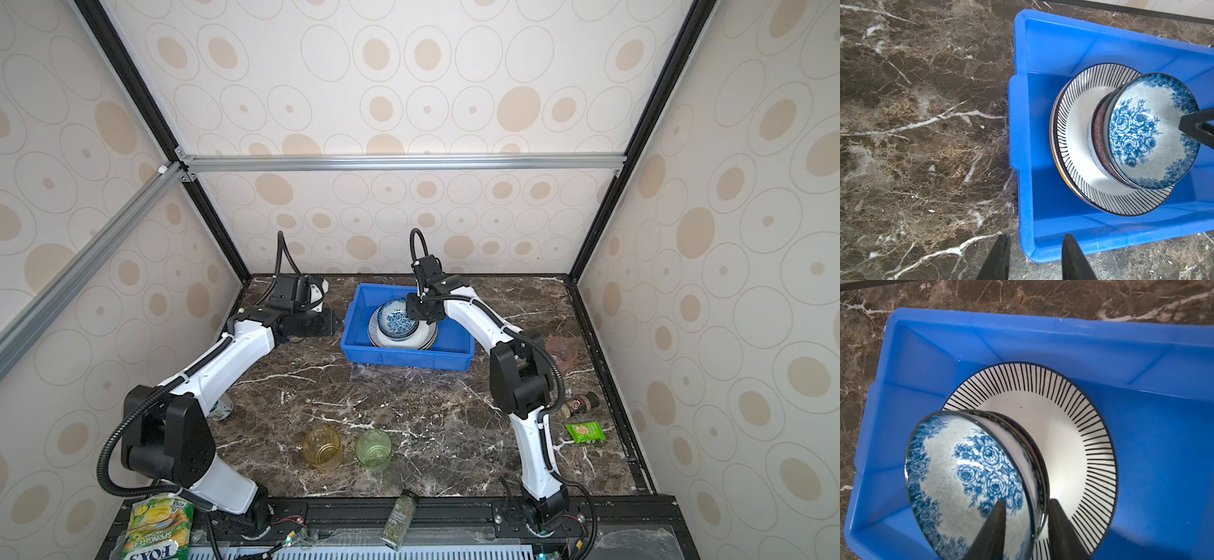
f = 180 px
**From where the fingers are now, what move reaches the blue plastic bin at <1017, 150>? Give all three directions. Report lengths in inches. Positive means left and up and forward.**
(1, 0, 3)

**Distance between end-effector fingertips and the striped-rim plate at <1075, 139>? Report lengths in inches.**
7

